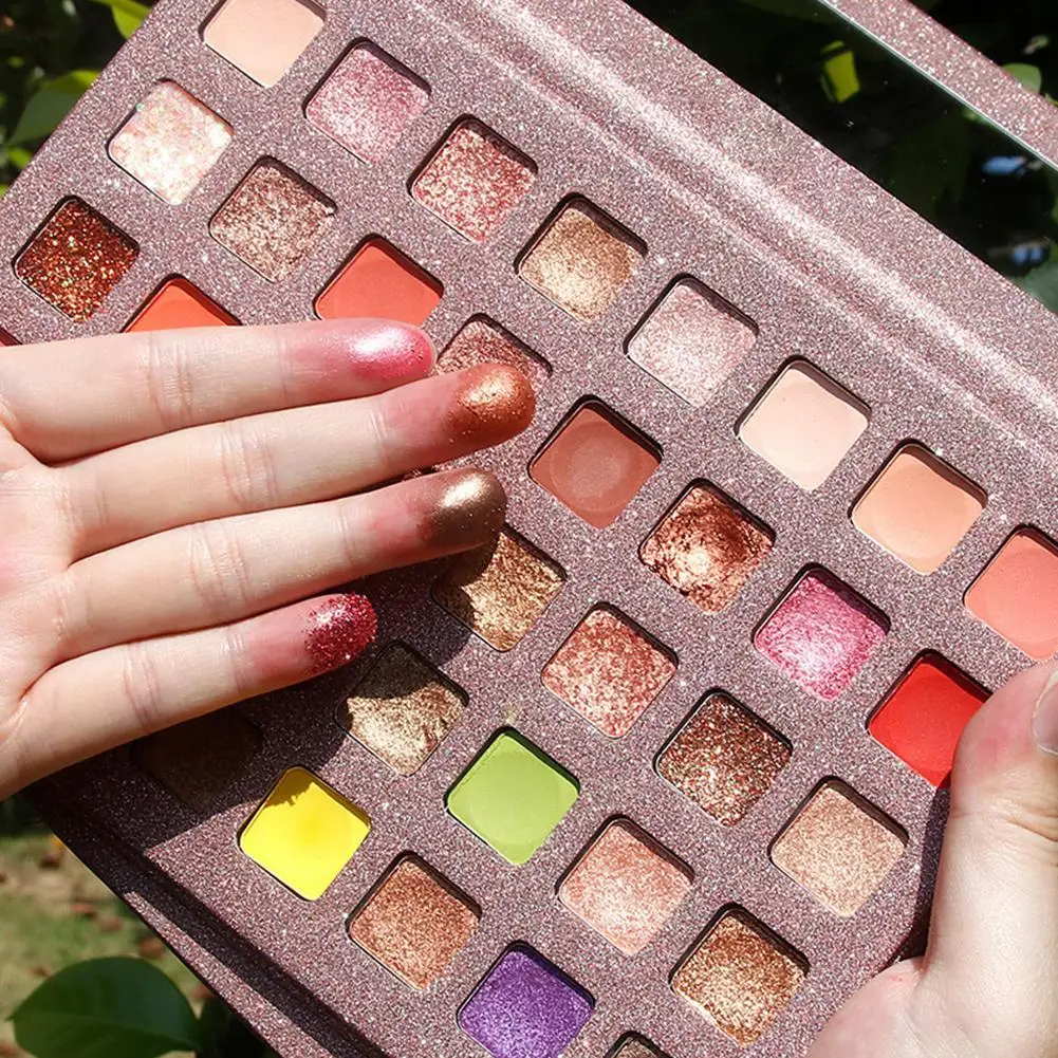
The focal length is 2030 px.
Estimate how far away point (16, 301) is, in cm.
34.6
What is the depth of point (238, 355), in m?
0.33
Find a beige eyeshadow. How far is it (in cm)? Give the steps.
Location: (839, 849)
Edges: (796, 817), (883, 880)
Apparent size = sqrt((883 - 796)**2 + (880 - 817)**2) = 107 px
Physical size ~ 1.8 cm
Distance = focal length * physical size / apparent size = 2030 * 1.8 / 107 = 34.1 cm
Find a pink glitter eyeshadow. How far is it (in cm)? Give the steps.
Location: (822, 634)
Edges: (774, 663), (871, 606)
Apparent size = sqrt((871 - 774)**2 + (663 - 606)**2) = 113 px
Physical size ~ 1.9 cm
Distance = focal length * physical size / apparent size = 2030 * 1.9 / 113 = 34.1 cm
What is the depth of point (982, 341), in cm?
33.1
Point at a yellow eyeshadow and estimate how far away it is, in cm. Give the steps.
Location: (304, 834)
Edges: (264, 869), (344, 798)
Apparent size = sqrt((344 - 264)**2 + (869 - 798)**2) = 107 px
Physical size ~ 1.8 cm
Distance = focal length * physical size / apparent size = 2030 * 1.8 / 107 = 34.1 cm
